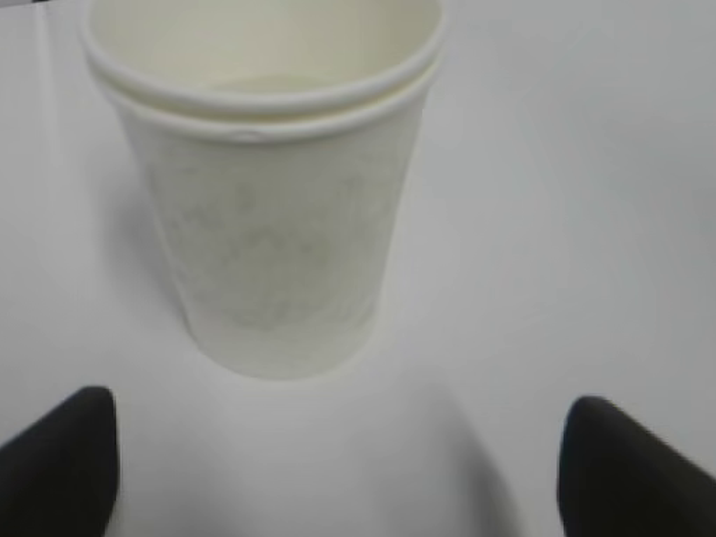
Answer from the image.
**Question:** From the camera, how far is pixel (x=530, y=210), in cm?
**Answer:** Roughly 22.6 centimeters

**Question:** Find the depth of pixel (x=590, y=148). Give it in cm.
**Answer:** Roughly 25.7 centimeters

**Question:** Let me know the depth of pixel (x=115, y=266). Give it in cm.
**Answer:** Roughly 20.6 centimeters

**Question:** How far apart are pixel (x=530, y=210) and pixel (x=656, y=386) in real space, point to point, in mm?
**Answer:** Roughly 70 millimeters

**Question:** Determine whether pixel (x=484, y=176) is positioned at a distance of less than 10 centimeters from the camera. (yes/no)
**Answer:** No

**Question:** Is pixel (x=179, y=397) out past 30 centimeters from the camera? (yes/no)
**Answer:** No

